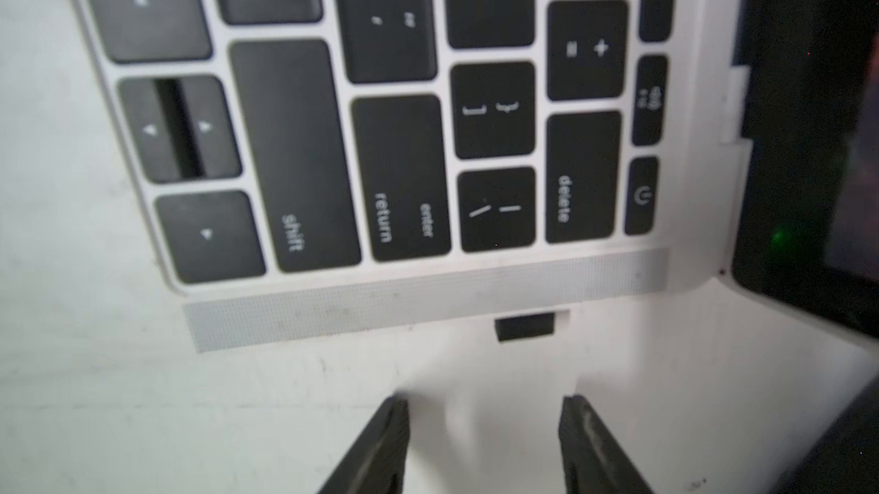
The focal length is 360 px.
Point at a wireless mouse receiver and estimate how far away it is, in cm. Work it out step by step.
Position in the image: (523, 327)
Endpoints: (495, 331), (554, 322)
Size in the image = √((554 - 495)² + (331 - 322)²) = 60 px
True size ≈ 1.5 cm
Distance = focal length × true size / size in the image = 360 × 1.5 / 60 = 9.0 cm
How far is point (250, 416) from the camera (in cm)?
8.8
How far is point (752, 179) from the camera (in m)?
0.078
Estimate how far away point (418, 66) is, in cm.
6.7
